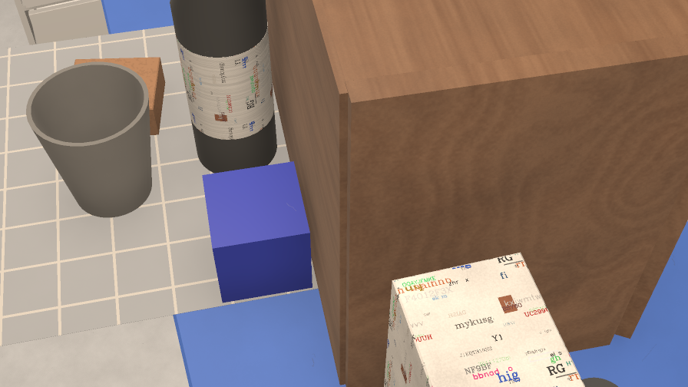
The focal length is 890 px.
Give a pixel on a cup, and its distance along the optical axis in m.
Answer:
(93, 116), 0.626 m

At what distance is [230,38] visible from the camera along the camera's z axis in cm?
55.0

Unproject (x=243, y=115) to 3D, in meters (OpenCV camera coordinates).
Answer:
(-0.068, -0.053, 0.604)

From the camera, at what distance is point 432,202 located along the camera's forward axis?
411mm

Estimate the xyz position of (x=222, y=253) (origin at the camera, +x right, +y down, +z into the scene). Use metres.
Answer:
(-0.074, 0.036, 0.539)

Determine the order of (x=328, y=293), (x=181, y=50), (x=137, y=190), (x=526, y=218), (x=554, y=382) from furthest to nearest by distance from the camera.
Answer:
1. (x=137, y=190)
2. (x=181, y=50)
3. (x=328, y=293)
4. (x=526, y=218)
5. (x=554, y=382)

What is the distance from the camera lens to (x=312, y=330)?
0.567 metres

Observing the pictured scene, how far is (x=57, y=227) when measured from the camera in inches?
24.36

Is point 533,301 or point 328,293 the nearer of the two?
point 533,301

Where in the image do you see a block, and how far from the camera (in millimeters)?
(258, 231), 542 millimeters

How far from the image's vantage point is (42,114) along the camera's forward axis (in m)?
0.589

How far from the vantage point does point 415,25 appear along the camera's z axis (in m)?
0.382

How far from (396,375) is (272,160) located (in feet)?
0.897

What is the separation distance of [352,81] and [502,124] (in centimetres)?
6.9

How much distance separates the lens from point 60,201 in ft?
2.079

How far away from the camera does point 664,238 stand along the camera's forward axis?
0.483m

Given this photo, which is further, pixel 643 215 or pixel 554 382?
pixel 643 215

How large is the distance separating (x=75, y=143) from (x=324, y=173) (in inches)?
7.43

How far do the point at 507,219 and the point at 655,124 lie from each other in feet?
0.267
